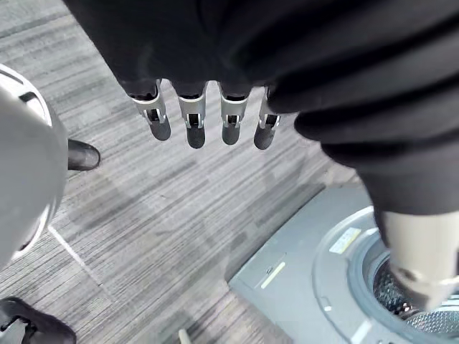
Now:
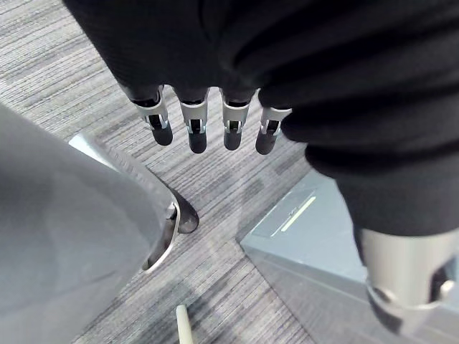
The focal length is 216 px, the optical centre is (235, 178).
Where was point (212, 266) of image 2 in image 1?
[206, 299]
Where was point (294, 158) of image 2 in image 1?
[270, 214]
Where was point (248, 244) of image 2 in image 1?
[235, 287]
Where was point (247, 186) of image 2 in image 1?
[235, 237]
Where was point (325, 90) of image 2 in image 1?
on the gripper
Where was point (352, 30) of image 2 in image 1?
on the gripper
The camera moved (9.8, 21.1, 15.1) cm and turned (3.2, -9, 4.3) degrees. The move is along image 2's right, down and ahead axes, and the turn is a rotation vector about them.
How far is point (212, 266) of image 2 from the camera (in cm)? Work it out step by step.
Match in image 1: (206, 299)
Lens distortion: small
With the camera's turn undone = (206, 299) rotated by (-3.2, 9, -4.3) degrees = (250, 315)
Parallax in y = 315 - 266 = 49 px
Pixels from centre = 315 - 178 = 137 px
Depth = (focal length * move down - pixels from centre * move ahead) / parallax = (216 * 21.1 - 137 * 15.1) / 49 = (4557.6 - 2068.7) / 49 = 2488.9 / 49 = 50.8 cm
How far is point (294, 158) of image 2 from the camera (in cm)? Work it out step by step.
Match in image 1: (270, 214)
Lens distortion: small
With the camera's turn undone = (270, 214) rotated by (-3.2, 9, -4.3) degrees = (310, 224)
Parallax in y = 224 - 158 = 66 px
Pixels from centre = 224 - 178 = 46 px
Depth = (focal length * move down - pixels from centre * move ahead) / parallax = (216 * 21.1 - 46 * 15.1) / 66 = (4557.6 - 694.6) / 66 = 3863 / 66 = 58.5 cm
